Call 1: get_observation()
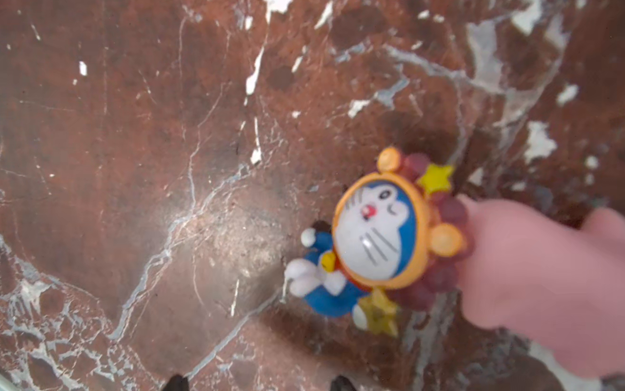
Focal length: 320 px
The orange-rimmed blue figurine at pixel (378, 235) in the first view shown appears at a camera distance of 3 in.
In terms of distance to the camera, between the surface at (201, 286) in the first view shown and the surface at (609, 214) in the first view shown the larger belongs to the surface at (201, 286) in the first view shown.
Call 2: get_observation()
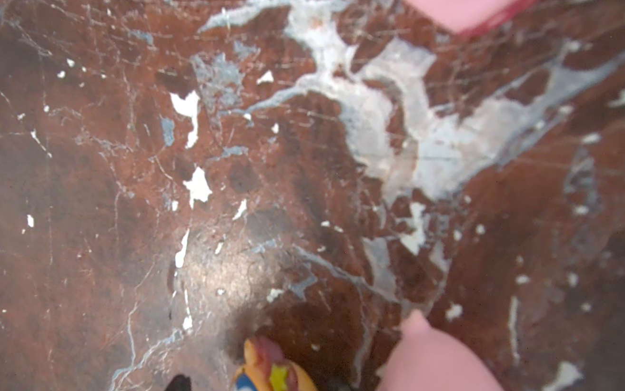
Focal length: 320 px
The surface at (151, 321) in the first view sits 5 in from the camera.
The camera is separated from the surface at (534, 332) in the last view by 4 in.
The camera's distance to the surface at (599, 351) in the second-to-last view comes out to 3 in.
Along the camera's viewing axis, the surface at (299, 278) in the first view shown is 4 in out.
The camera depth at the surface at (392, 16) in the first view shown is 4 in.
